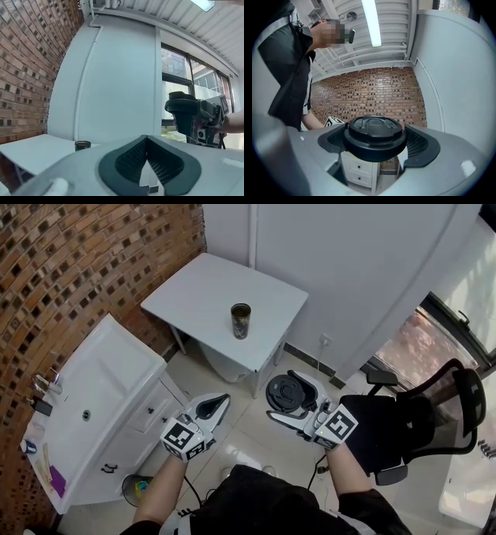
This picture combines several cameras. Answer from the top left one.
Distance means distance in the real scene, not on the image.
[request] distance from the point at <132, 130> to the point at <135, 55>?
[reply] Roughly 96.2 centimeters in a straight line.
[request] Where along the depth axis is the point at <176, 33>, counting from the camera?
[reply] Estimated at 118.0 centimeters.
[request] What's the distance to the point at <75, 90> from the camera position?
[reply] Close to 95.2 centimeters.
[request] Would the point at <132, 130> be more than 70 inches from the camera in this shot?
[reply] nope
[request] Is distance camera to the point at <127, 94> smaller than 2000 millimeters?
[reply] yep
